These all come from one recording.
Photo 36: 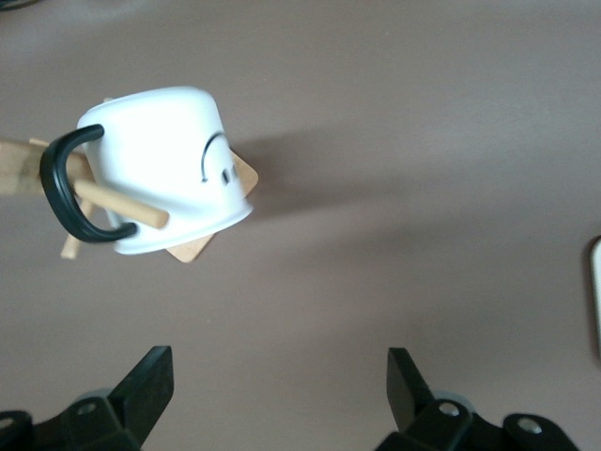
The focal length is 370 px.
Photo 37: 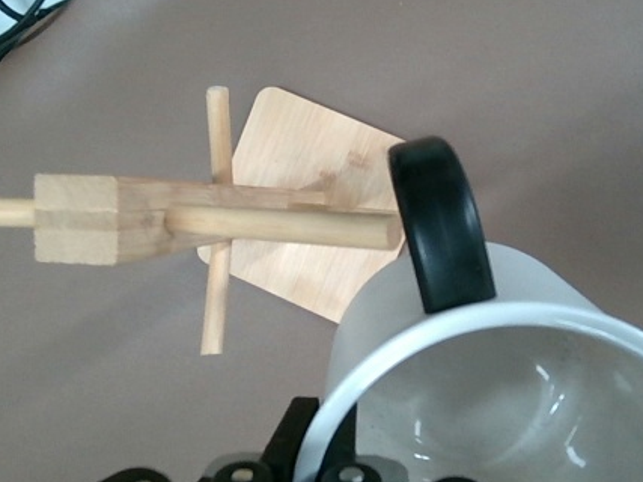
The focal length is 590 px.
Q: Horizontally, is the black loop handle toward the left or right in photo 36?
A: left
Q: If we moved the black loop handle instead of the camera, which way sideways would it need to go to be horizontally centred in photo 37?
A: left
